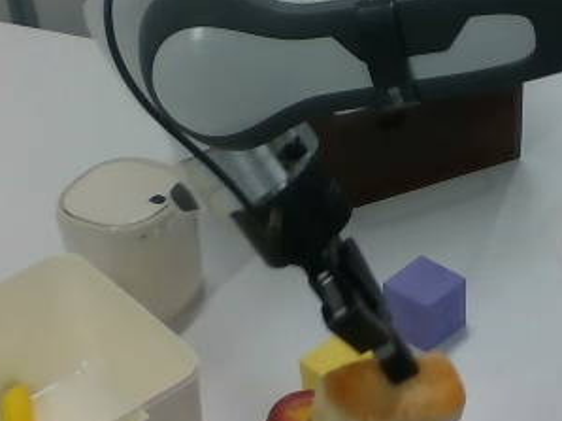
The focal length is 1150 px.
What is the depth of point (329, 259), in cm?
78.2
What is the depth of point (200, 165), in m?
0.76
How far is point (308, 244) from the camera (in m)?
0.78
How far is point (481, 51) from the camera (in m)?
0.59
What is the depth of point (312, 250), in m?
0.78
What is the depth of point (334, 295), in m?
0.78
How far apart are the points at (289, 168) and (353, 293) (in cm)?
10.3
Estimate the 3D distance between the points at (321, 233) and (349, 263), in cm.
3.8
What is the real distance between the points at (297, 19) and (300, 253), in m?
0.22
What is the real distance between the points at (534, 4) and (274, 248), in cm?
28.4
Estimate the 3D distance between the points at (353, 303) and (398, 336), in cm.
8.5
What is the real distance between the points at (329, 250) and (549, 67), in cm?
24.9
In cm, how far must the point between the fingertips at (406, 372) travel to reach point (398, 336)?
3.1
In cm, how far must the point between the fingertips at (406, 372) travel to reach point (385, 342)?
4.0
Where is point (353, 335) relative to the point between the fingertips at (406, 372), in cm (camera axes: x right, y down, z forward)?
-4.2, -3.7, -6.2
